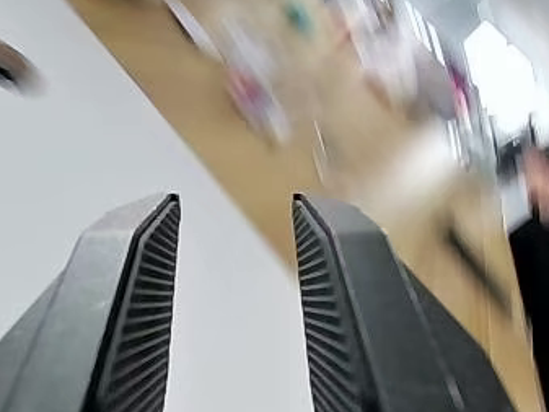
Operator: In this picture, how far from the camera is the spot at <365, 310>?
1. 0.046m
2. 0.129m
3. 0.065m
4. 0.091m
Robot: 3
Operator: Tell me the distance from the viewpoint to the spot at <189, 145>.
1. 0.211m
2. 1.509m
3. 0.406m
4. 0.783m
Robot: 3
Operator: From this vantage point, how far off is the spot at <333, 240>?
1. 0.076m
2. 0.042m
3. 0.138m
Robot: 1
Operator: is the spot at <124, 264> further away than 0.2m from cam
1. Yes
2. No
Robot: 2
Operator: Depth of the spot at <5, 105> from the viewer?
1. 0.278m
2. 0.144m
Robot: 1
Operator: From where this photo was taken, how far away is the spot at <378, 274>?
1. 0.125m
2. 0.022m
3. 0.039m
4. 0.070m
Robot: 4
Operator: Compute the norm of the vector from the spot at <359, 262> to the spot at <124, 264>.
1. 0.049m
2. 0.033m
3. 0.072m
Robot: 2
